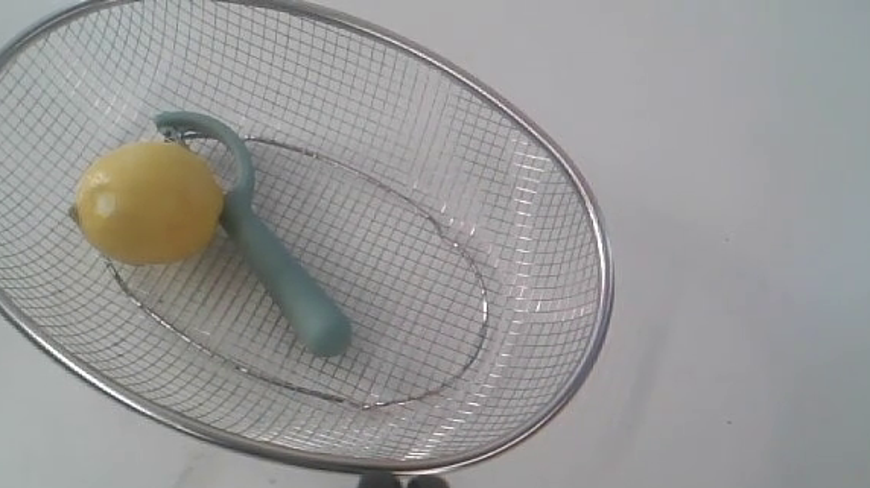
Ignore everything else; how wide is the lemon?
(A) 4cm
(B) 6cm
B
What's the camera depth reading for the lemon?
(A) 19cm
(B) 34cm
B
